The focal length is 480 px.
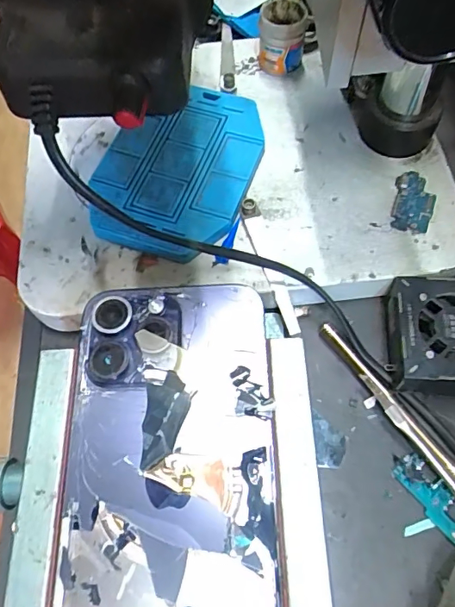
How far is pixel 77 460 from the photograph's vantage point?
7.08 inches

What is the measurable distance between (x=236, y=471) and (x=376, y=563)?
10.1 centimetres

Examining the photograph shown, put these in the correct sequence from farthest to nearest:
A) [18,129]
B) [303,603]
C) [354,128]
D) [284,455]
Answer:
[18,129] > [354,128] > [284,455] > [303,603]

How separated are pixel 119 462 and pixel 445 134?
0.29 metres

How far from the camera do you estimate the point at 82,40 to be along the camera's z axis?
178mm

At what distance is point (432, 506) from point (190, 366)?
0.14 meters

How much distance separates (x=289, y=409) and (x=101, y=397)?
0.07 m

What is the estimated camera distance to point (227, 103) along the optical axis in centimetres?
29.8

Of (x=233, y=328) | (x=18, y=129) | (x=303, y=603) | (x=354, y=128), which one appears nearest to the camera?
(x=303, y=603)

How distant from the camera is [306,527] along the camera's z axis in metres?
0.16

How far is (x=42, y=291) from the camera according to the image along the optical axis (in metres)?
0.26

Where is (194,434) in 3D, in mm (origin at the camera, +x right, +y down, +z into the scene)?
(-13, 50, 181)

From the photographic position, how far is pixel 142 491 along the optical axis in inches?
6.80

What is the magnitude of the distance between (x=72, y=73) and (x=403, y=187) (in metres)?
0.19

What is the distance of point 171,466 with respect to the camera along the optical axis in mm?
176

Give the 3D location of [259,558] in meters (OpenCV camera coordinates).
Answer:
(0.011, 0.086, 0.161)

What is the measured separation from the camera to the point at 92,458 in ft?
0.59

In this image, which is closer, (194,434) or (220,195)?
(194,434)

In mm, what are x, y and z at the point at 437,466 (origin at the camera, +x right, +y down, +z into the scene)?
(102, 79, 234)

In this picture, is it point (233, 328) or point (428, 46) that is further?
point (233, 328)

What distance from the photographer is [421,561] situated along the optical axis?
0.22 meters

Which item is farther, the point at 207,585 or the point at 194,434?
the point at 194,434

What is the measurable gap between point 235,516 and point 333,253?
0.492ft
